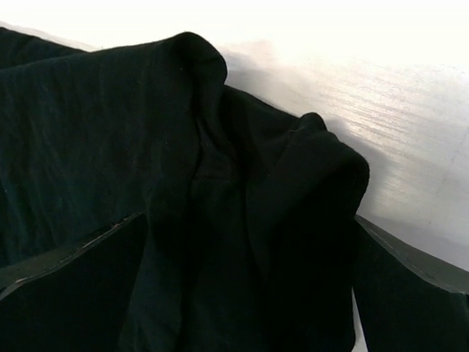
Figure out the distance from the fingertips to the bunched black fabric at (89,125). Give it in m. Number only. 0.08
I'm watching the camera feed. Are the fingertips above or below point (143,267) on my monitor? above
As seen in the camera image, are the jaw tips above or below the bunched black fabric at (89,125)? below
